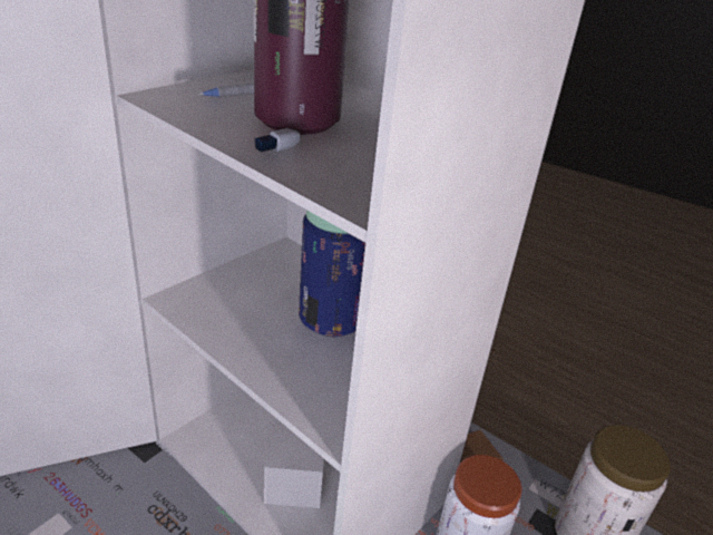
The segment joining the block @ column 292, row 470 and the spot at pixel column 27, row 453 has a length of 26.6 cm.
Looking through the camera, the jar @ column 481, row 498 is about 52.0 cm away.
From where the picture was taken, the block @ column 292, row 470 is about 58.3 cm away.
The spot at pixel column 501, row 68 is at a depth of 34.0 cm.
Relative to the camera, the spot at pixel column 33, row 303 sits at a depth of 52.9 cm.
